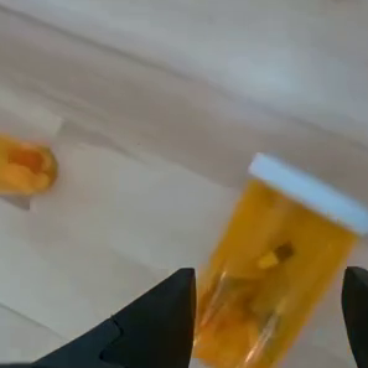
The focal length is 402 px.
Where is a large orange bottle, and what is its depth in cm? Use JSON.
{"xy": [273, 270], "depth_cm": 13.7}
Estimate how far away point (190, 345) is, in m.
0.10
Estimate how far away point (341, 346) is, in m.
0.15
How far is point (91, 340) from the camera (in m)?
0.07
